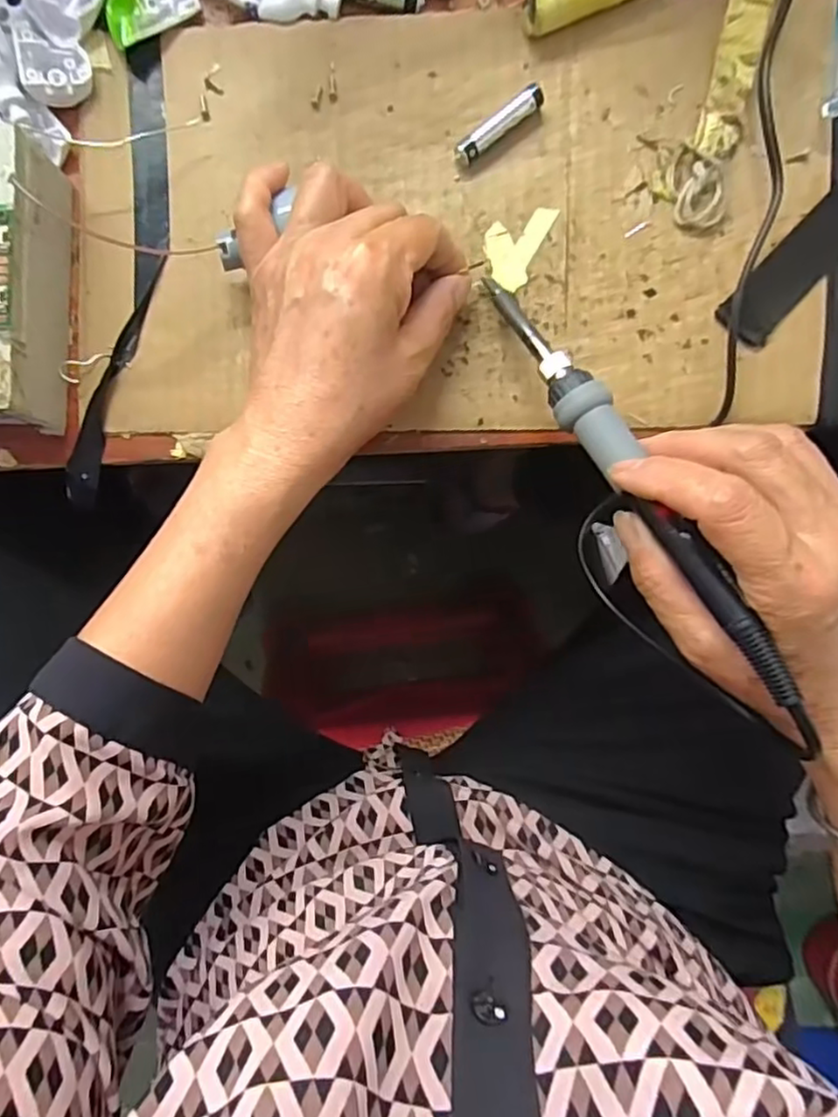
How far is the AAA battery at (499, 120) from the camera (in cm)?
30.0
